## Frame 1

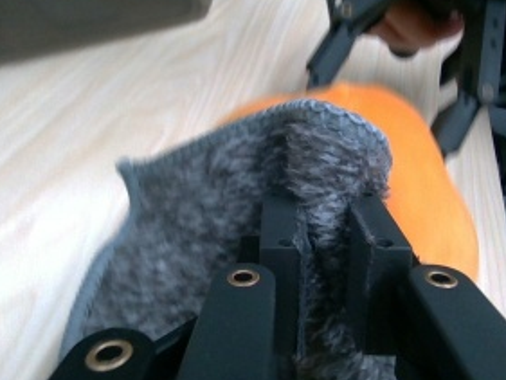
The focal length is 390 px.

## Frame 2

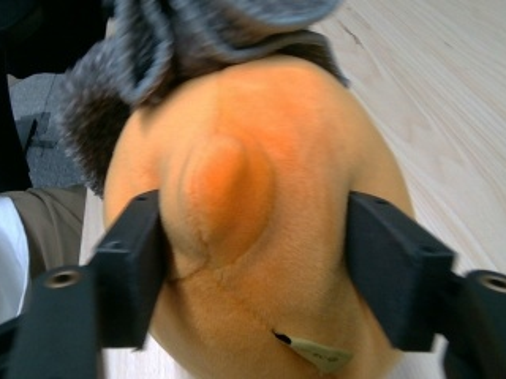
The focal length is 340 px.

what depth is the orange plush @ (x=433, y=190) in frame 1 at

0.127 m

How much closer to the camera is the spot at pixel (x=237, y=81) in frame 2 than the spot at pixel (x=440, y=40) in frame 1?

0.129 m

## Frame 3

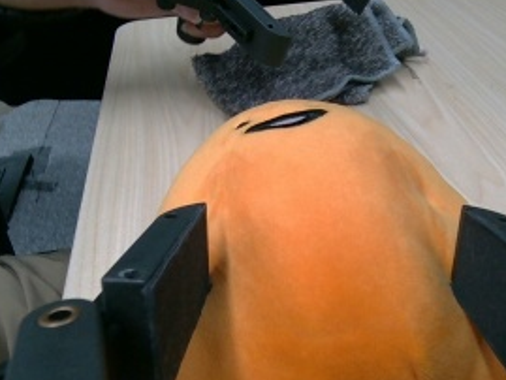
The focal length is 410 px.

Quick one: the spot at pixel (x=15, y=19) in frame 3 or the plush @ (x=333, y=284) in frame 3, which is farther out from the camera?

the spot at pixel (x=15, y=19) in frame 3

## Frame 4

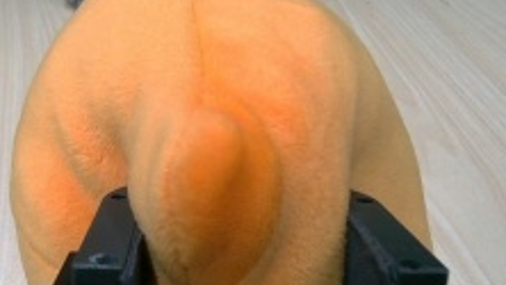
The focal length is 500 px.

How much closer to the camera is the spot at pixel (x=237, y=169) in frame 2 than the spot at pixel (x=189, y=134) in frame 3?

0.233 m

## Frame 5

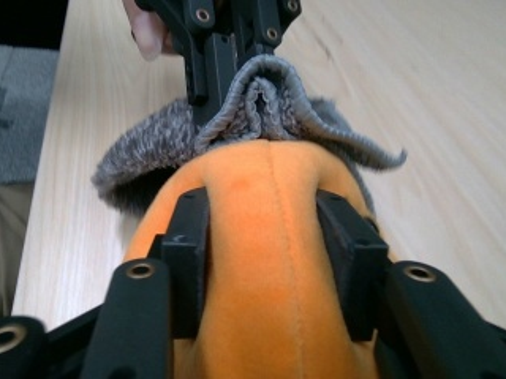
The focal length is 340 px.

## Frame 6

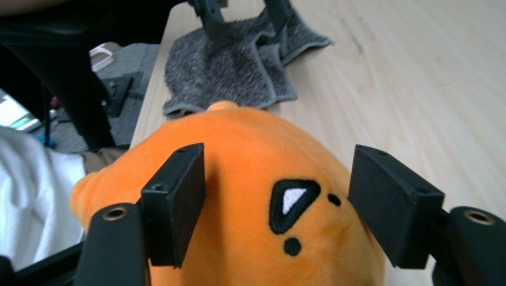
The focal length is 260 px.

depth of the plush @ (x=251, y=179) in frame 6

0.116 m

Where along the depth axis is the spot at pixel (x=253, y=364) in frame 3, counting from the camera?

0.083 m

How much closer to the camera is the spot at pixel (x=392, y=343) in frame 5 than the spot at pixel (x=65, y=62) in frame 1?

0.198 m

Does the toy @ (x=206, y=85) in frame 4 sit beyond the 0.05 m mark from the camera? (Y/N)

Y

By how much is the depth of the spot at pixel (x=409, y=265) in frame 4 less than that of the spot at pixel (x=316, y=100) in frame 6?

0.200 m

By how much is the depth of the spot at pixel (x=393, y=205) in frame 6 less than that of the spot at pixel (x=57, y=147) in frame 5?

0.165 m

